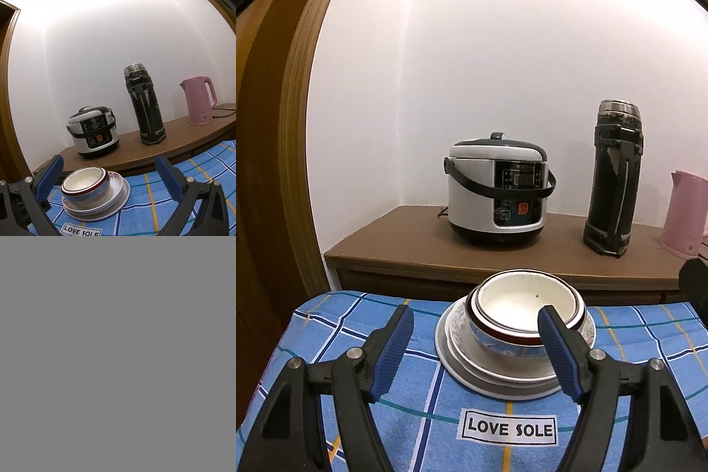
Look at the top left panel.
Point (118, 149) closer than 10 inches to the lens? no
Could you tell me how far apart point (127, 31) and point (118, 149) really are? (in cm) 84.8 centimeters
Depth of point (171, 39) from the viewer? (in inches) 25.7 inches
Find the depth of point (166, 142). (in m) 0.400 meters
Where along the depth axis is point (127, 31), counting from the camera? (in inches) 26.6 inches
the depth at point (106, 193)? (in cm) 20.2 centimeters
